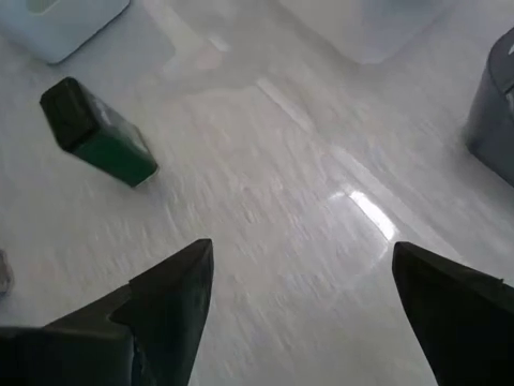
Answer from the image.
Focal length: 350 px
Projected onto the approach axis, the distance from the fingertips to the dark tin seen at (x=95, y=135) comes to 13.7 cm.
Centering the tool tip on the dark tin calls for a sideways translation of 13.1 cm to the left.
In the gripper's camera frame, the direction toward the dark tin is up.
